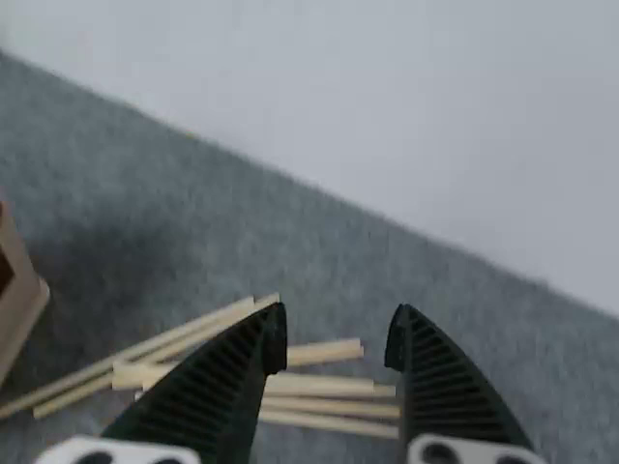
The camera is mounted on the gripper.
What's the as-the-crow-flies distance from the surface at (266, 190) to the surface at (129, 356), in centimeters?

21.2

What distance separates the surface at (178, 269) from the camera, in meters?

0.393

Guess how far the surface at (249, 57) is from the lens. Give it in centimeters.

40.1

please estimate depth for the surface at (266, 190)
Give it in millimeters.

469

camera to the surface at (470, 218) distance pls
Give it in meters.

0.460

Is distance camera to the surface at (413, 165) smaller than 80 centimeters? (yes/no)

yes

